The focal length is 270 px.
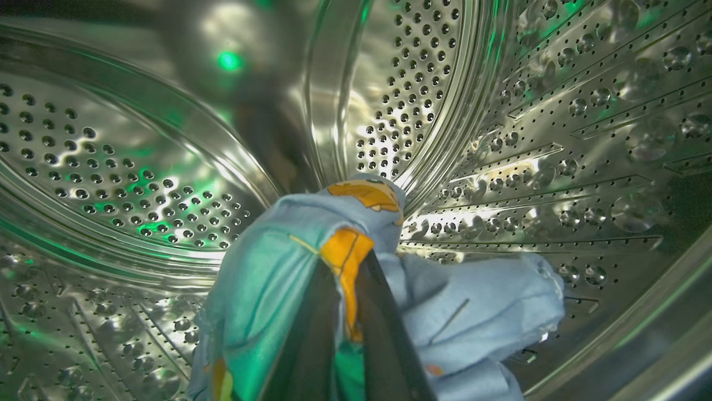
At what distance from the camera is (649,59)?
167 mm

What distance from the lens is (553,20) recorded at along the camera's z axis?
214mm

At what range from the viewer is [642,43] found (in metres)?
0.169

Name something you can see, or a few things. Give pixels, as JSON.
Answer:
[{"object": "blue clothes", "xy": [266, 278]}, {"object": "drum", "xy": [138, 167]}]
